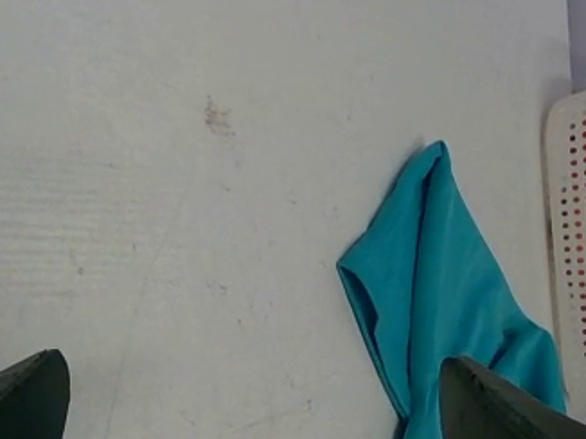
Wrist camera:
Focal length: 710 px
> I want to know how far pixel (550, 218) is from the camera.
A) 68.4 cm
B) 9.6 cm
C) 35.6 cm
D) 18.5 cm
A)
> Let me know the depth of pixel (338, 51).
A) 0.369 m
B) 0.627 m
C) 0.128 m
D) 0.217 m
A)
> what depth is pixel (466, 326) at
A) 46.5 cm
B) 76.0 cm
A)
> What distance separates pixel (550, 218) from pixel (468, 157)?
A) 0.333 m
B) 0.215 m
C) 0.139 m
B)
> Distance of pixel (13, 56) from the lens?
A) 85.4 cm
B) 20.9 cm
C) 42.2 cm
B)
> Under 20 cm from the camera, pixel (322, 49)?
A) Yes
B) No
B)
